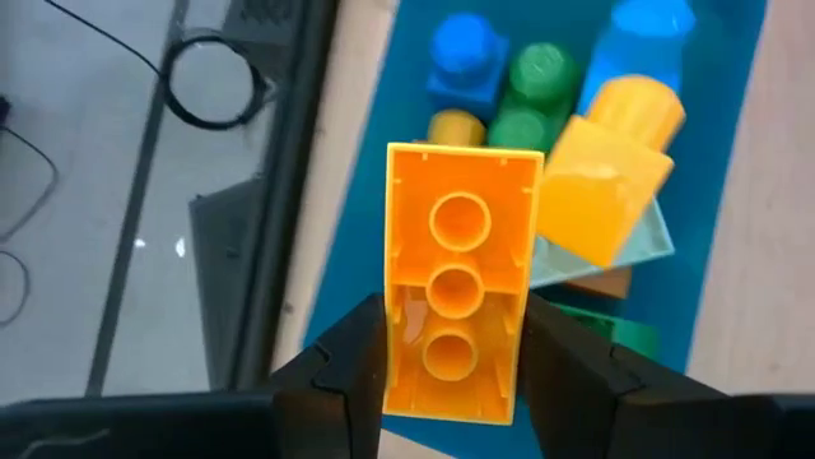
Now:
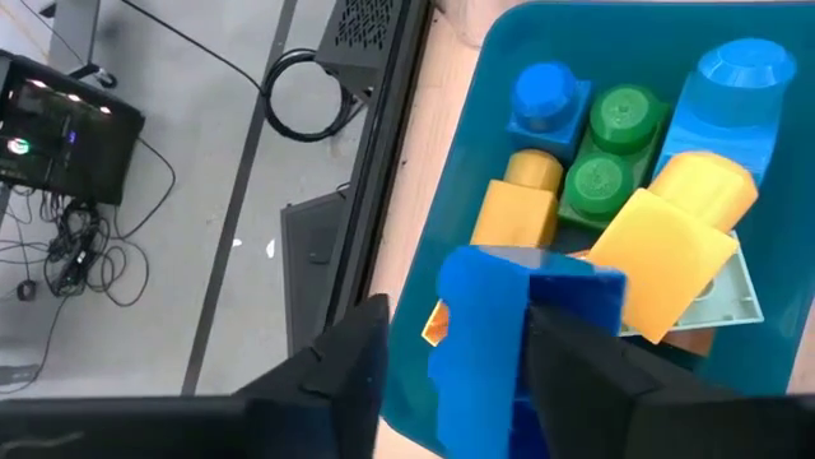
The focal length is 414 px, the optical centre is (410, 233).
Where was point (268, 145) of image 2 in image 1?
[170, 136]
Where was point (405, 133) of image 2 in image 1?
[322, 99]
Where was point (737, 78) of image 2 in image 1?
[648, 26]
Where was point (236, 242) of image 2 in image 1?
[138, 243]
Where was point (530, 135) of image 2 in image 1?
[451, 93]
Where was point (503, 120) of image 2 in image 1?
[422, 82]
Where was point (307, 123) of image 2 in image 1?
[215, 110]
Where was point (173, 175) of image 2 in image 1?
[55, 171]
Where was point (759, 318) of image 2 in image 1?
[670, 249]
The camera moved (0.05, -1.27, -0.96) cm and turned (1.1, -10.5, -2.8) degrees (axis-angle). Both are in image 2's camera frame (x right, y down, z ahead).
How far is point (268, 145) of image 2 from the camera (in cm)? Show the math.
In image 1: (170, 136)
Lens distortion: small
With the camera's turn undone = (170, 136) rotated by (-1.1, 10.5, 2.8) degrees = (268, 143)
Disparity in y = 143 - 145 = -2 px, too small to triangulate
Estimated depth ≈ 154.9 cm
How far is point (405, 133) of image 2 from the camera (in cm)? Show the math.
In image 1: (322, 99)
Lens distortion: small
With the camera's turn undone = (322, 99) rotated by (-1.1, 10.5, 2.8) degrees = (406, 108)
Disparity in y = 108 - 133 = -25 px
Pixels from centre = 108 - 233 = -125 px
Depth = (focal length × move down - pixels from centre × move ahead) / disparity = (414 × (-1.27) - (-125) × (-0.96)) / (-25) = (-525.78 - 120) / (-25) = -645.78 / (-25) = 25.8 cm
